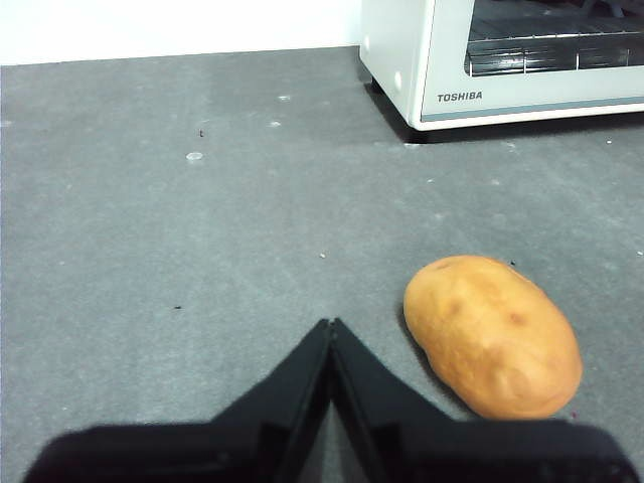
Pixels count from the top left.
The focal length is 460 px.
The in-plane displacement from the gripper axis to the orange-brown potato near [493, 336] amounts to 6.8cm right and 3.5cm down.
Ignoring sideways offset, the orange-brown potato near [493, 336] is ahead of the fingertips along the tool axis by 6.3cm.
